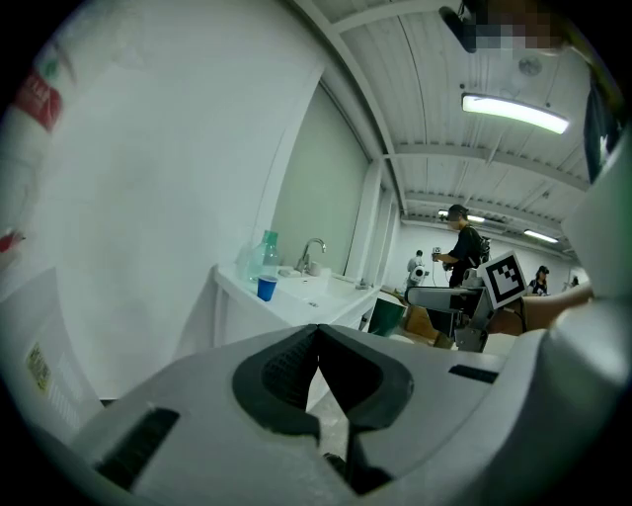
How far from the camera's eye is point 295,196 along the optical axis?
3.578 feet

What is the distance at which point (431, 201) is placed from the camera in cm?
309.4

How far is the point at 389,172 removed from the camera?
2548 millimetres

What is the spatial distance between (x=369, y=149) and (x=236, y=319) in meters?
2.590

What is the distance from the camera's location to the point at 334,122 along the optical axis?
4.171 feet

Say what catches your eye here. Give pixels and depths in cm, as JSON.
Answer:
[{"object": "cup", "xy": [266, 288], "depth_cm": 46.5}]

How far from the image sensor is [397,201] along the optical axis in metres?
3.522

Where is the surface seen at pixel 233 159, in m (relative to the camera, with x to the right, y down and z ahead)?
(-0.359, -0.404, 0.542)

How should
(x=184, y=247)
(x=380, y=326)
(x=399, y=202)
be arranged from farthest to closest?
(x=399, y=202)
(x=380, y=326)
(x=184, y=247)

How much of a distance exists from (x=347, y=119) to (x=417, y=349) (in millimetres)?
2155

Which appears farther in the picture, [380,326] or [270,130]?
[380,326]

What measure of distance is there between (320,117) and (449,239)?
15.441ft

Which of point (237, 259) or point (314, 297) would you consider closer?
point (237, 259)

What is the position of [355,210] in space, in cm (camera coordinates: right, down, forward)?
(58.1, -59.3, 207.7)

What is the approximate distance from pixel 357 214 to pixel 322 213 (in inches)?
37.86

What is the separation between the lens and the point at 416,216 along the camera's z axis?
156.83 inches

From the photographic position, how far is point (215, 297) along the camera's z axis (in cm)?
59.8

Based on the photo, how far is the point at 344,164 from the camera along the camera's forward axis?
5.208ft
